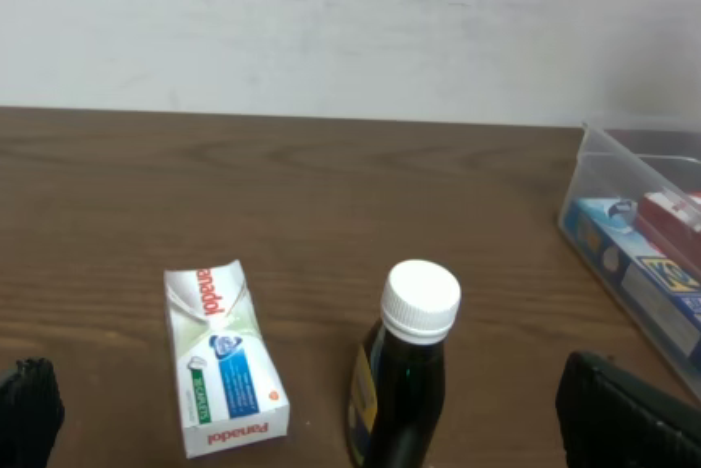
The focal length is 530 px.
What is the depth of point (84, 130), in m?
0.554
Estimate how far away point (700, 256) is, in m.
0.308
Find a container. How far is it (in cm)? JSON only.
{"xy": [628, 169], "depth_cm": 36.1}
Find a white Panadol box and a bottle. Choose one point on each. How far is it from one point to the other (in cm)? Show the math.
White Panadol box: at (233, 404), depth ≈ 24.8 cm
Bottle: at (395, 402), depth ≈ 22.0 cm
Gap across the image ≈ 7.2 cm
Depth gap = 24.8 − 22.0 = 2.8 cm
Distance = √(gap across the image² + depth gap²) = √(7.2² + 2.8²) = 7.7 cm
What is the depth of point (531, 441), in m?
0.277
